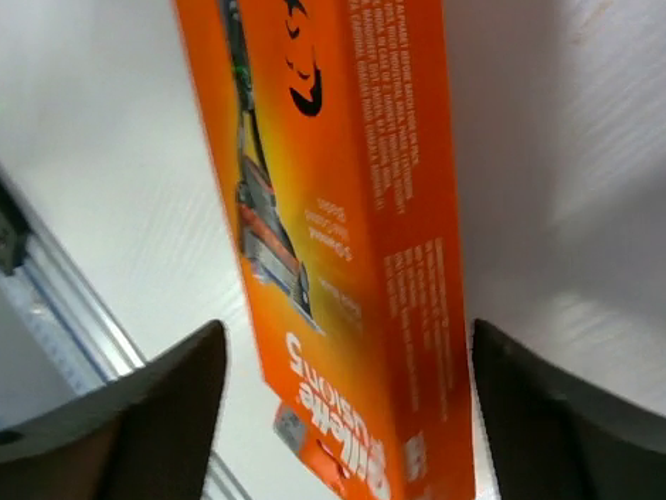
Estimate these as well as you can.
(1) Tell me how much more distant the point at (34, 37) is than the point at (561, 291).
[a] 12.5 cm
[b] 27.0 cm
Solution: a
(2) The point at (475, 102) — depth?
[a] 14.8 cm
[b] 30.9 cm
[c] 64.3 cm
[d] 133.7 cm
Solution: a
(3) Can you tell how far the point at (345, 126) is from the camera?
[a] 11.5 cm
[b] 37.8 cm
[c] 17.1 cm
[d] 25.4 cm
Solution: a
(4) how far away is the point at (475, 102) from the point at (561, 291)
[a] 11.0 cm
[b] 5.8 cm
[c] 1.6 cm
[d] 3.0 cm
Solution: b
(5) Can you tell me which is farther away, the point at (464, 78) or the point at (320, 445)?
[a] the point at (464, 78)
[b] the point at (320, 445)
Solution: b
(6) distance from camera to the point at (566, 353)?
[a] 28.0 cm
[b] 9.1 cm
[c] 16.0 cm
Solution: c
